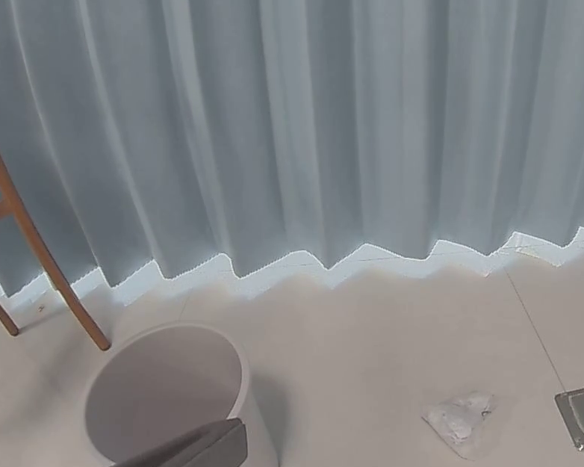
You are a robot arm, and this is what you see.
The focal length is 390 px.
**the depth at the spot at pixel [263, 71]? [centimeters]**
75.8 cm

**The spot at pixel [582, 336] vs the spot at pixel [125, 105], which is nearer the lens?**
the spot at pixel [582, 336]

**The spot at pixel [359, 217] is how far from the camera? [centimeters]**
90.0 cm

